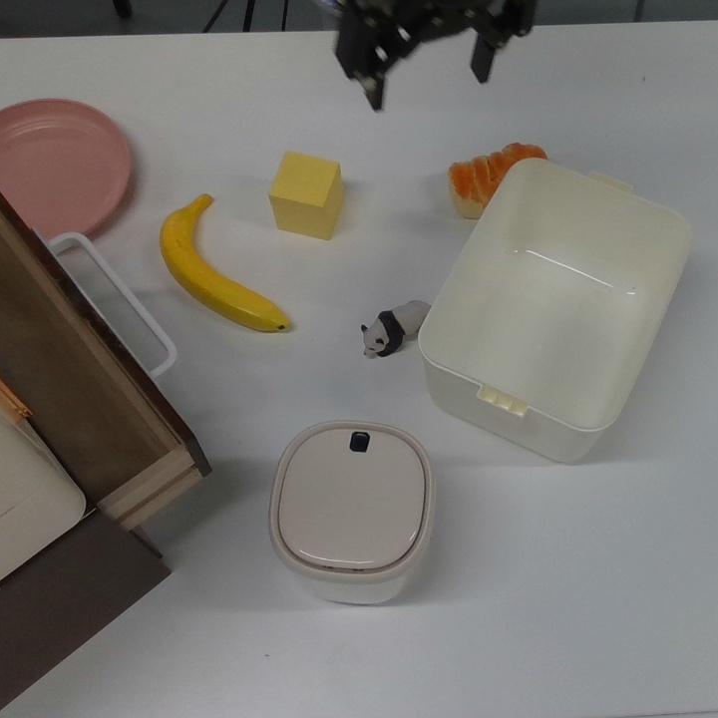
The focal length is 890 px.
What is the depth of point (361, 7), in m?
0.592
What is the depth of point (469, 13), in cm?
62.1
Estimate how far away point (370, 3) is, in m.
0.596
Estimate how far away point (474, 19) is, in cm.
63.0
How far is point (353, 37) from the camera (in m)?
0.609
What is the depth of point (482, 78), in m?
0.710
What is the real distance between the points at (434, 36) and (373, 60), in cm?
4.7
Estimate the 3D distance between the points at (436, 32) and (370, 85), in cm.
6.9
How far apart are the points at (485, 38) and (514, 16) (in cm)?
3.8
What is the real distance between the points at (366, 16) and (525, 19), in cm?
13.6
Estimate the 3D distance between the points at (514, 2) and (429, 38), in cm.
7.2
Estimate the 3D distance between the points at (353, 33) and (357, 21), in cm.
1.3
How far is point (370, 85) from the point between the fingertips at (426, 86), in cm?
5.8
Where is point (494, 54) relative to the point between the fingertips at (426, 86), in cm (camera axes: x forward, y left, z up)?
-1.7, -5.3, 1.9
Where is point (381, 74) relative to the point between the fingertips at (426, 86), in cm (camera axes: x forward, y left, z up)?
-5.5, 3.2, -0.8
